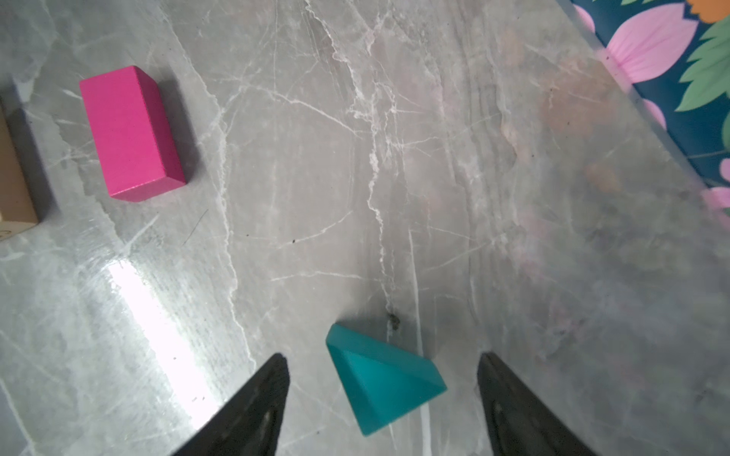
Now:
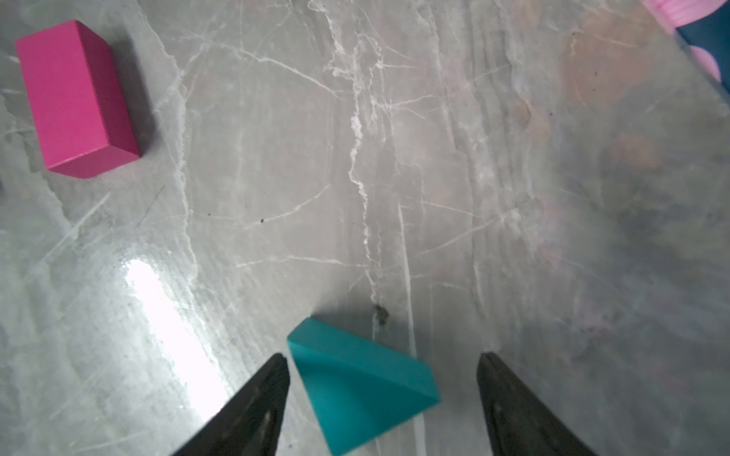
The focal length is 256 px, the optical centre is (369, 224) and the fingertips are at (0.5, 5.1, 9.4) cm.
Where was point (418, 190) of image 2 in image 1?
[424, 217]
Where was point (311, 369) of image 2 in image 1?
[343, 365]
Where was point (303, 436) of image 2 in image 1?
[329, 423]
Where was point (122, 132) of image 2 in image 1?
[172, 164]
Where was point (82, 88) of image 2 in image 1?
[141, 127]
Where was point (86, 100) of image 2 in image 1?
[145, 137]
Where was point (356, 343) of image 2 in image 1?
[375, 344]
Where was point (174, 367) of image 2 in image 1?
[216, 367]
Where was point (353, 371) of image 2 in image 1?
[377, 368]
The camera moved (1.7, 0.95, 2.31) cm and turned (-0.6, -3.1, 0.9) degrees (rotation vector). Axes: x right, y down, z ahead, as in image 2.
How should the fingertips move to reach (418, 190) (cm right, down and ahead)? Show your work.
Match in image 1: (424, 217)
Lens distortion: small
With the camera's turn undone = (424, 217) rotated by (0.6, 3.1, -0.9) degrees = (439, 213)
Disparity in y = 213 - 190 = 23 px
Pixels from centre = 213 - 224 = -11 px
Depth = (focal length · move down - pixels from centre · move ahead) / disparity = (256 · 0.95 - (-11) · 2.31) / 23 = (243.2 - (-25.41)) / 23 = 268.61 / 23 = 11.7 cm
Right of the camera ≈ 2.2 cm
Down from the camera ≈ -1.4 cm
Offset = (right, down, depth) - fingertips = (2.2, -1.4, 11.7) - (0.5, 5.1, 9.4) = (1.7, -6.5, 2.3) cm
Is that point where the fingertips would close? no
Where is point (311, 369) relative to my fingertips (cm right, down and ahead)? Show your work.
Match in image 1: (343, 365)
Lens distortion: small
With the camera's turn undone = (343, 365) rotated by (0.6, 3.1, -0.9) degrees = (359, 361)
Disparity in x = 359 - 311 = 48 px
Pixels from centre = 359 - 369 = -10 px
Depth = (focal length · move right - pixels from centre · move ahead) / disparity = (256 · 1.7 - (-10) · 2.31) / 48 = (435.2 - (-23.1)) / 48 = 458.3 / 48 = 9.5 cm
Right of the camera ≈ -2.2 cm
Down from the camera ≈ 5.0 cm
Offset = (right, down, depth) - fingertips = (-2.2, 5.0, 9.5) - (0.5, 5.1, 9.4) = (-2.7, -0.1, 0.1) cm
Is that point where the fingertips would close? maybe
